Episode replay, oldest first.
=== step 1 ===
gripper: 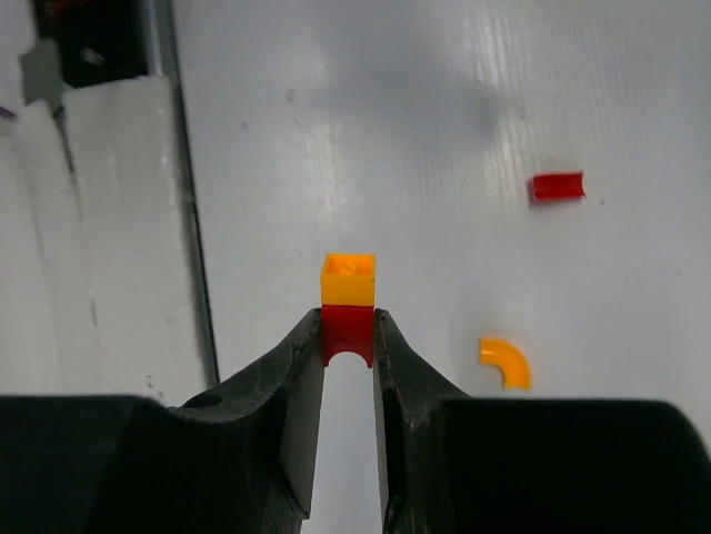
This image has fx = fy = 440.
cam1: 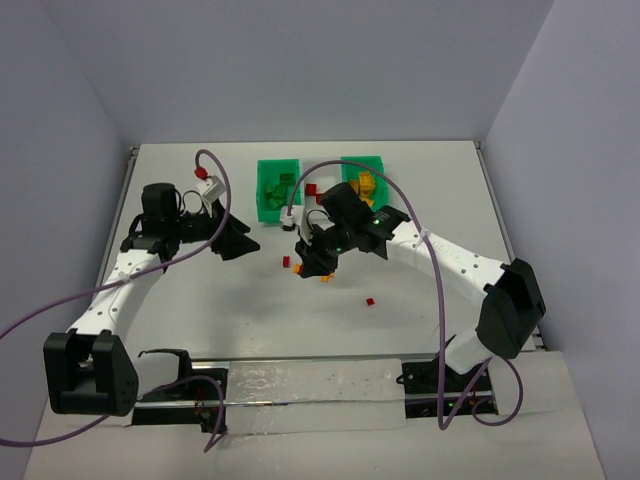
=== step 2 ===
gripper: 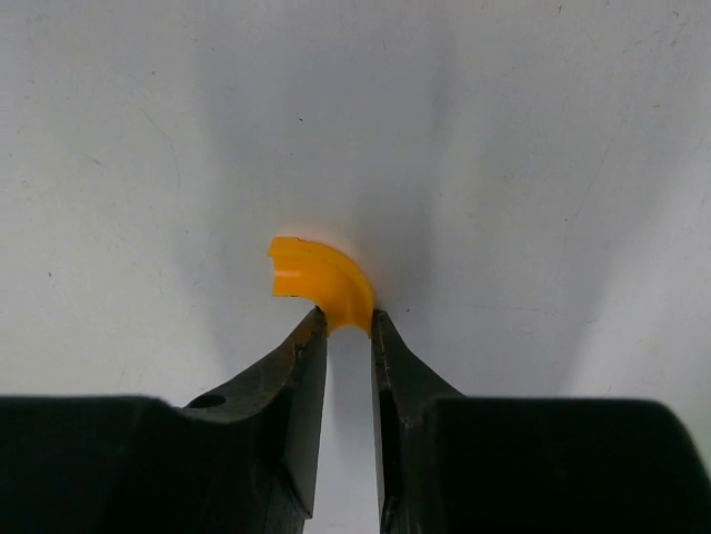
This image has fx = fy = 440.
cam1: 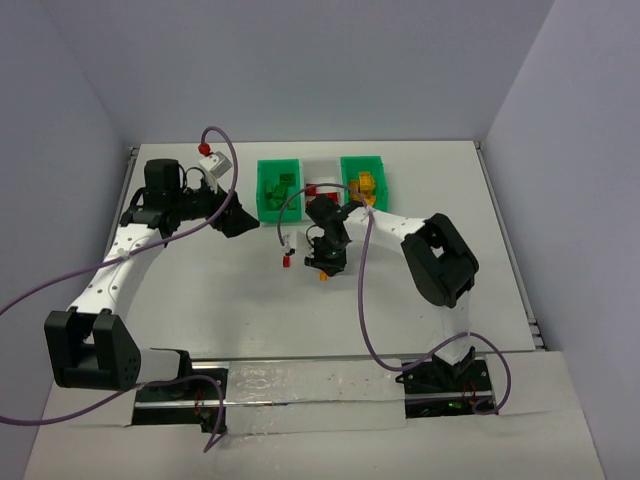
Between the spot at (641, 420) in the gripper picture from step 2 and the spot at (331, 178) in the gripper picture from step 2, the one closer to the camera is the spot at (641, 420) in the gripper picture from step 2.
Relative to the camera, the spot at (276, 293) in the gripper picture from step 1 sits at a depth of 32.1 cm.
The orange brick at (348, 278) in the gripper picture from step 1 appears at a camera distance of 12.9 cm.
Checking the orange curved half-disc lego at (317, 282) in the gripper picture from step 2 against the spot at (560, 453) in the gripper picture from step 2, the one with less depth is the spot at (560, 453) in the gripper picture from step 2.
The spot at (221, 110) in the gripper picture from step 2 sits 11.7 cm from the camera.
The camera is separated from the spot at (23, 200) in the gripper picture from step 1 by 36.9 cm.
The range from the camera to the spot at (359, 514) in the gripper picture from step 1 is 6.0 cm.
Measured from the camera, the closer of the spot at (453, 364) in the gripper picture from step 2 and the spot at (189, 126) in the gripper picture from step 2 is the spot at (189, 126) in the gripper picture from step 2.
